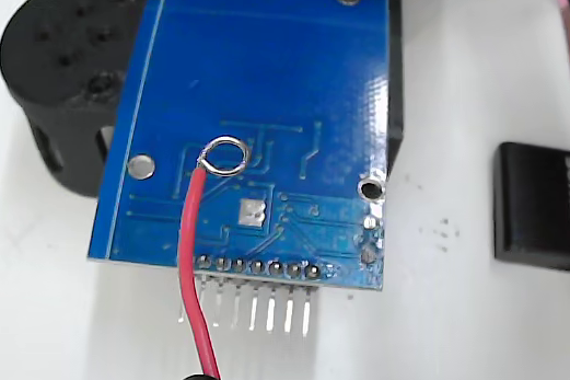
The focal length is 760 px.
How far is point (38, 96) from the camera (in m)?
0.25
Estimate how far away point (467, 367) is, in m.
0.29
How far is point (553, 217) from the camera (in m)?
0.30
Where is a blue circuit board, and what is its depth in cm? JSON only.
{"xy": [267, 61], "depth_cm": 24.8}
